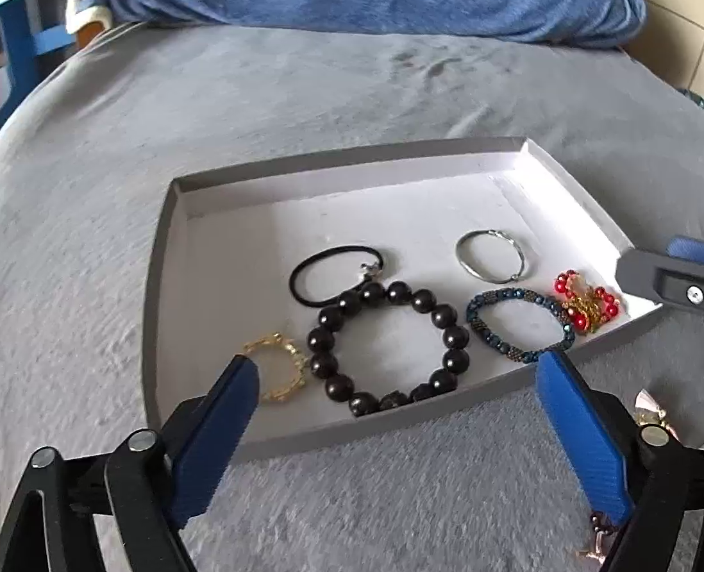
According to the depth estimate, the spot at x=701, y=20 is 73.1 cm from the camera.
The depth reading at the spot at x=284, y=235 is 26.7 cm.
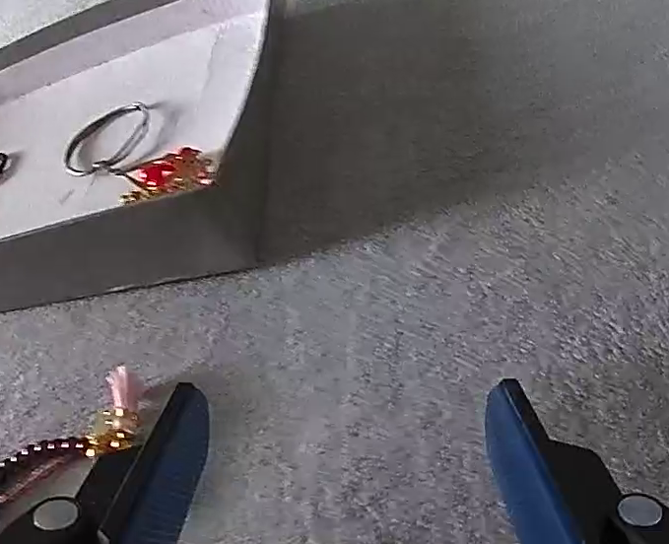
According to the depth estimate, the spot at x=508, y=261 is 16.9 cm from the camera.
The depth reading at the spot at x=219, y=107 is 25.6 cm.
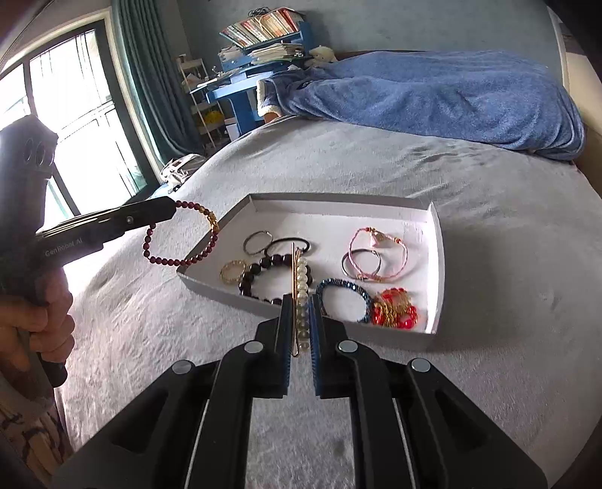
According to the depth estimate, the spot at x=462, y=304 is 18.8 cm from the camera.
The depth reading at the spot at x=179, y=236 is 39.4 cm.
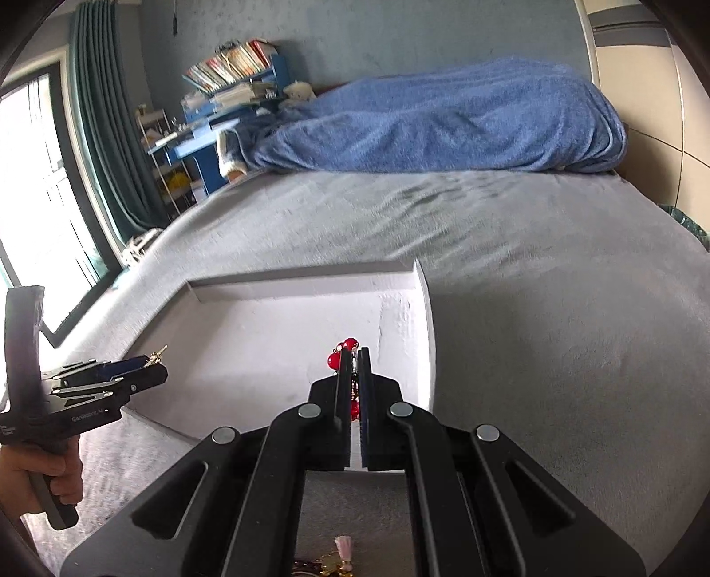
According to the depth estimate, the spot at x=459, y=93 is 66.5 cm from the camera.
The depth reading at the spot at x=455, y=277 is 28.1 cm.
